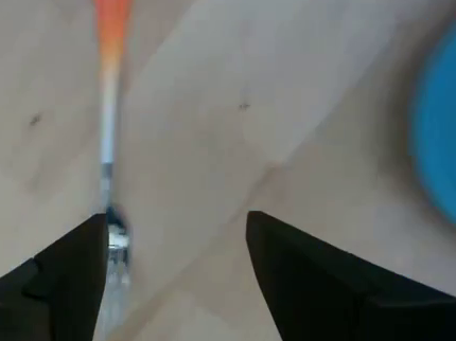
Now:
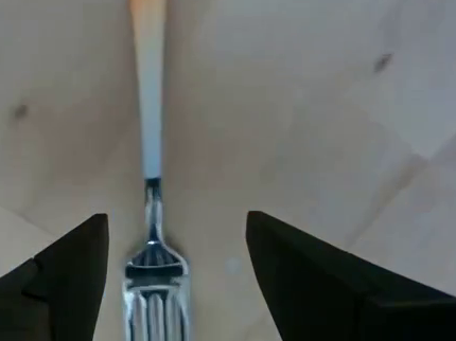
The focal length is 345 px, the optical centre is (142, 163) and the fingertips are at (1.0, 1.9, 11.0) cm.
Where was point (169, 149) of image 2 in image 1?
[118, 146]
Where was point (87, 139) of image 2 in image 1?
[71, 138]
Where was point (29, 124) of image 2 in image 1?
[38, 129]
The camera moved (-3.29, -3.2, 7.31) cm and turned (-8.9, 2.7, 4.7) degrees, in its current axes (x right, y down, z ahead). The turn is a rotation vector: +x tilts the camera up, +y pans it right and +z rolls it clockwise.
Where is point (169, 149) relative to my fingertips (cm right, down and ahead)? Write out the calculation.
In image 1: (118, 146)
Lens distortion: small
With the camera's turn undone = (118, 146) rotated by (8.9, -2.7, -4.7) degrees = (97, 94)
Parallax in x = 97 − 169 = -72 px
Pixels from centre = 97 − 142 = -45 px
Depth = (focal length × move right − pixels from centre × move ahead) / parallax = (345 × (-3.29) − (-45) × 7.31) / (-72) = (-1135.05 − (-328.95)) / (-72) = -806.1 / (-72) = 11.2 cm
Right of the camera = (x − centre x) × depth / focal length = (169 − 142) × 11.2 / 345 = 0.9 cm
Down from the camera = (y − centre y) × depth / focal length = (149 − 163) × 11.2 / 345 = -0.5 cm
Offset = (right, down, depth) − fingertips = (0.9, -0.5, 11.2) − (1.0, 1.9, 11.0) = (-0.1, -2.4, 0.2) cm
Would closing now pinch that exact spot? no
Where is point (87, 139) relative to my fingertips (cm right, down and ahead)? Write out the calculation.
In image 1: (71, 138)
Lens distortion: small
With the camera's turn undone = (71, 138) rotated by (8.9, -2.7, -4.7) degrees = (48, 89)
Parallax in y = 89 − 139 = -50 px
Pixels from centre = 89 − 163 = -74 px
Depth = (focal length × move down − pixels from centre × move ahead) / parallax = (345 × (-3.2) − (-74) × 7.31) / (-50) = (-1104 − (-540.94)) / (-50) = -563.06 / (-50) = 11.3 cm
Right of the camera = (x − centre x) × depth / focal length = (87 − 142) × 11.3 / 345 = -1.8 cm
Down from the camera = (y − centre y) × depth / focal length = (139 − 163) × 11.3 / 345 = -0.8 cm
Offset = (right, down, depth) − fingertips = (-1.8, -0.8, 11.3) − (1.0, 1.9, 11.0) = (-2.8, -2.7, 0.3) cm
Would closing now pinch that exact spot? no
